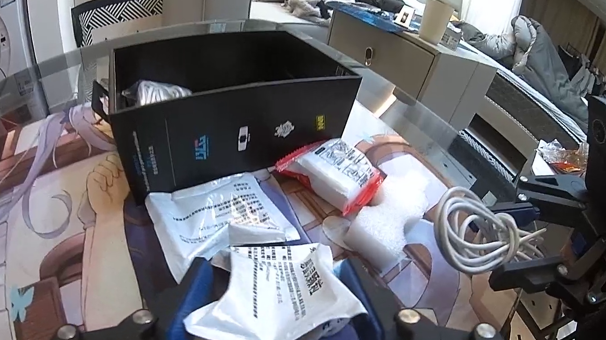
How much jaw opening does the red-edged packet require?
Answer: 6 centimetres
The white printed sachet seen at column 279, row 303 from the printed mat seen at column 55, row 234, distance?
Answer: 16 centimetres
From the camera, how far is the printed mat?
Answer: 14 centimetres
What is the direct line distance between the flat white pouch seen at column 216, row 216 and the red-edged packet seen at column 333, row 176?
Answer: 8 centimetres
